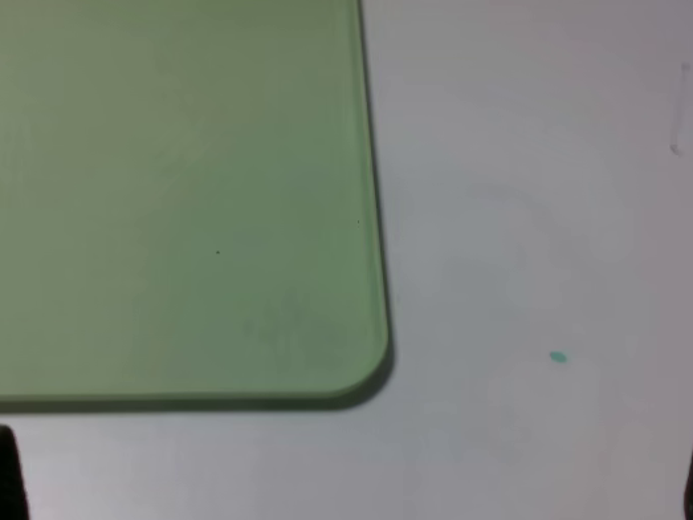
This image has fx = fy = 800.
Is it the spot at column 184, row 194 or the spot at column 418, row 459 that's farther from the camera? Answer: The spot at column 184, row 194.
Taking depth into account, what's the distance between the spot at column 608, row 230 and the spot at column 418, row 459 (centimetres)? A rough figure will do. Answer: 18 centimetres.
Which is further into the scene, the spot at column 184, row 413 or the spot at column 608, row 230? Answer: The spot at column 608, row 230.
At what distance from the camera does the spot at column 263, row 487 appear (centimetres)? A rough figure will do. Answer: 36 centimetres.
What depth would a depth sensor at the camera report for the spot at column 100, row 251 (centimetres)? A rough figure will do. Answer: 42 centimetres.
